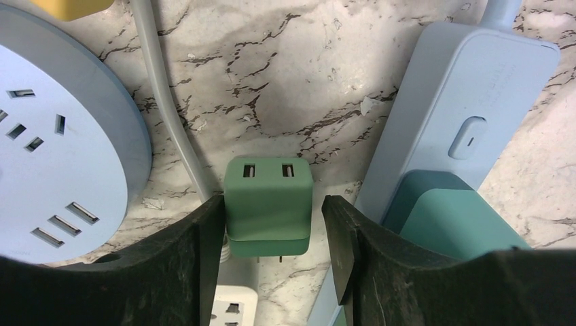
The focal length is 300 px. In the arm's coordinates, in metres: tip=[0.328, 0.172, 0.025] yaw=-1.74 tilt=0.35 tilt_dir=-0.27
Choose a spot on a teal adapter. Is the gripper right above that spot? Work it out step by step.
Teal adapter: pixel (269, 183)
Going straight down, the gripper lands at: (276, 201)
Offset right in the image ≈ -0.003 m
Offset up in the image ≈ 0.018 m
Image right, in the arm's axes = (cos(yaw), sin(yaw)) = (cos(-1.74), sin(-1.74)) = (-0.168, -0.986)
Image up, in the arm's axes = (-sin(yaw), cos(yaw)) = (0.986, -0.168)
Move = offset right * image right + offset up * image up = -0.003 * (-0.168, -0.986) + 0.018 * (0.986, -0.168) = (0.018, 0.000) m
Target = tip + move = (0.328, 0.172) + (0.018, 0.000) = (0.346, 0.172) m
Distance to move = sqrt(0.018^2 + 0.000^2) = 0.018 m
Lined up (within 0.02 m)? 0.018 < 0.02, so yes
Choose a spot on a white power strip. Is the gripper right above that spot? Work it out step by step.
White power strip: pixel (77, 156)
Going straight down, the gripper lands at: (276, 201)
Offset right in the image ≈ -0.074 m
Offset up in the image ≈ 0.038 m
Image right, in the arm's axes = (cos(yaw), sin(yaw)) = (cos(-1.74), sin(-1.74)) = (-0.168, -0.986)
Image up, in the arm's axes = (-sin(yaw), cos(yaw)) = (0.986, -0.168)
Move = offset right * image right + offset up * image up = -0.074 * (-0.168, -0.986) + 0.038 * (0.986, -0.168) = (0.050, 0.067) m
Target = tip + move = (0.328, 0.172) + (0.050, 0.067) = (0.378, 0.239) m
Distance to move = sqrt(0.050^2 + 0.067^2) = 0.084 m
Lined up (within 0.02 m)? 0.084 >= 0.02, so no
